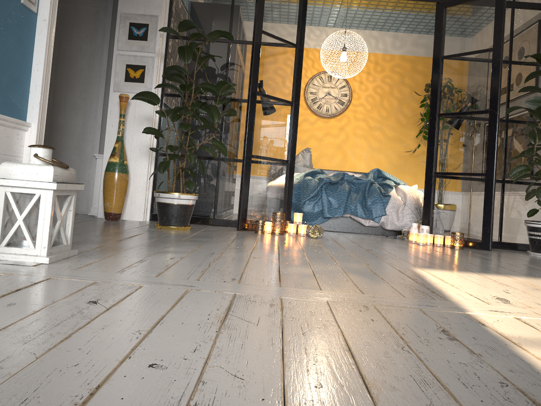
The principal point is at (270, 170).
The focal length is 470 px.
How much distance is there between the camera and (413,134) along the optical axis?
7.13 m

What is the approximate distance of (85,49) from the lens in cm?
477

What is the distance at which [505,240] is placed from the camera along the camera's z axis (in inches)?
174

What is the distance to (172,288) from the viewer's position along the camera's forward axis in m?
1.59

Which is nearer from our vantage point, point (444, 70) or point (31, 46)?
point (31, 46)

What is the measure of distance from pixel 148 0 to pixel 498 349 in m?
4.20

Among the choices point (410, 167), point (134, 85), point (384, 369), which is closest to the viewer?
point (384, 369)

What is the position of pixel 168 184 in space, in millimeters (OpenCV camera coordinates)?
(-843, 109, 3852)

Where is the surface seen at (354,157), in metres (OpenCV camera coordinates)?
(1.28, -0.20, 7.12)

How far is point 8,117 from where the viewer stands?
2061 millimetres

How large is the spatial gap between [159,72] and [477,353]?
3.90m

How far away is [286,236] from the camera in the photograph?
392 centimetres

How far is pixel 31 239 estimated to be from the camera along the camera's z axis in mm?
1890

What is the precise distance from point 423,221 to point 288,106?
1.68m

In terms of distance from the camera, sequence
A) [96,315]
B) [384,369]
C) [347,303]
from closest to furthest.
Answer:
[384,369], [96,315], [347,303]

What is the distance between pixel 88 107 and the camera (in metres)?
4.74

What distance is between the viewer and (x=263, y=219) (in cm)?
420

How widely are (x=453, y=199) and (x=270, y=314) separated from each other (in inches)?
132

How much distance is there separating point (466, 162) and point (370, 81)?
326 centimetres

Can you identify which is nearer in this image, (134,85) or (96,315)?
(96,315)

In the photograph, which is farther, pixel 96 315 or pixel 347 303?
pixel 347 303

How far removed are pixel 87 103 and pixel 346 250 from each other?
3077 mm

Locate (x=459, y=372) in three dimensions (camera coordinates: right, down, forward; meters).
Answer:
(0.41, 0.43, 1.01)
